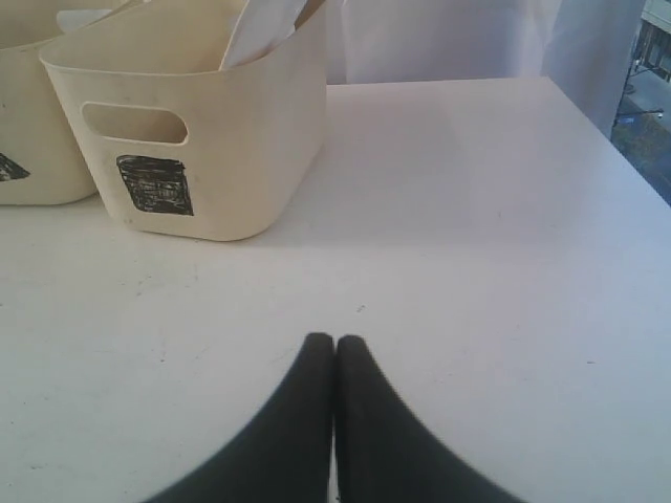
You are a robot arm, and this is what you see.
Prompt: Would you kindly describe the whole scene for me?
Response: The photo looks across a pale, mostly empty surface with a few small marks on it. Beige containers with dark labels stand at the upper left, and at least one has a handle opening and something pale inside. Dark, pointed gripper fingers reach in from the bottom of the view.

Prompt: Is the square bin @ <211, 137> more remote from the camera than the spot at pixel <576, 209>?
Response: nope

Prompt: Is the spot at pixel <483, 48> nearer to the camera than the spot at pixel <134, 190>, or the other way round?
Response: That would be the spot at pixel <134, 190>.

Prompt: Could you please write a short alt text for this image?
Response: Dark gripper fingers point across a pale tabletop with beige bins at the upper left.

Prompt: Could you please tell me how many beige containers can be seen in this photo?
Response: Two beige containers.

